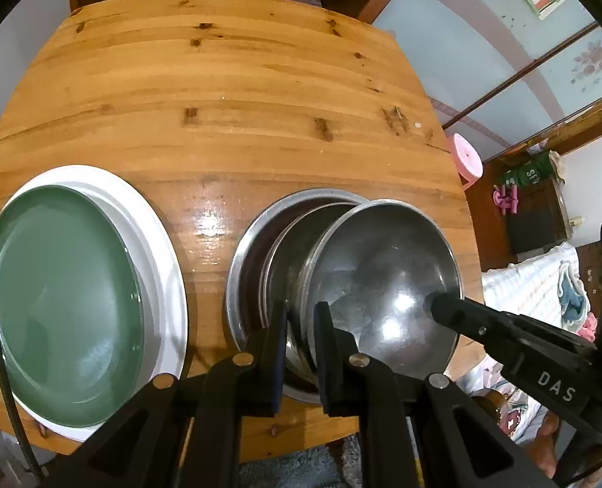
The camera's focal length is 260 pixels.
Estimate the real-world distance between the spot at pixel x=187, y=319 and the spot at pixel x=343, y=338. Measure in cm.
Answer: Approximately 11.8 centimetres.
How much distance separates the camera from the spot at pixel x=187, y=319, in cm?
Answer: Somewhere near 16.0 centimetres.
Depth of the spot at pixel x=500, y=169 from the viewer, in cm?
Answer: I'd say 184.0 centimetres.
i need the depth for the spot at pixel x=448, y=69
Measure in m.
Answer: That's 0.736 metres.
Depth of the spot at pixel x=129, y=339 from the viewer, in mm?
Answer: 135 millimetres, roughly.
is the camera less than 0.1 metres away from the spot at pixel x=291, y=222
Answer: nope
